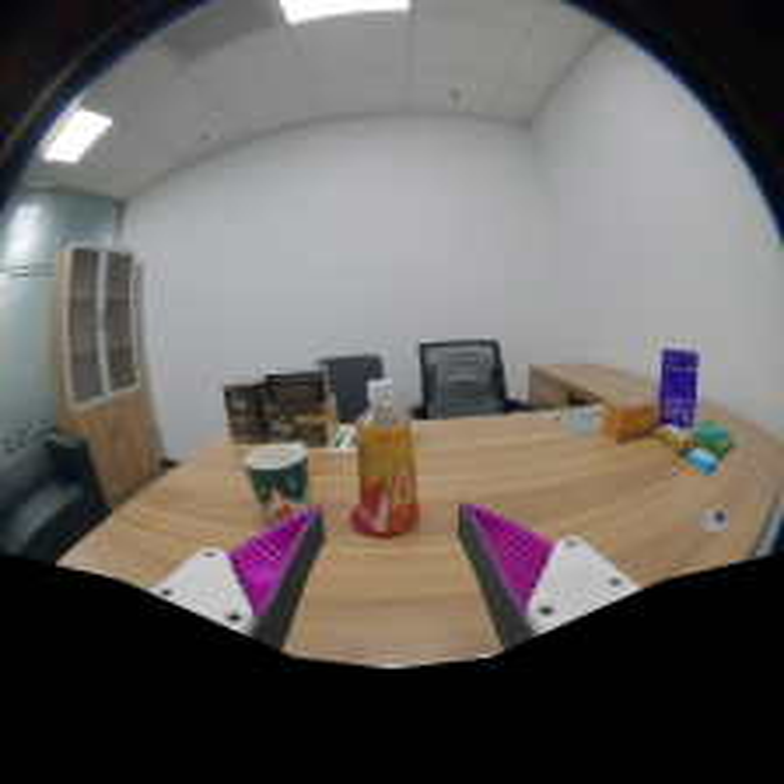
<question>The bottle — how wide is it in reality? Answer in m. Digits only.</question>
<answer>0.064</answer>
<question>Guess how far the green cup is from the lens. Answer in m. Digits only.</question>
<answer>0.349</answer>
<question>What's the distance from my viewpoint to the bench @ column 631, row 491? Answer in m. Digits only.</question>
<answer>0.345</answer>
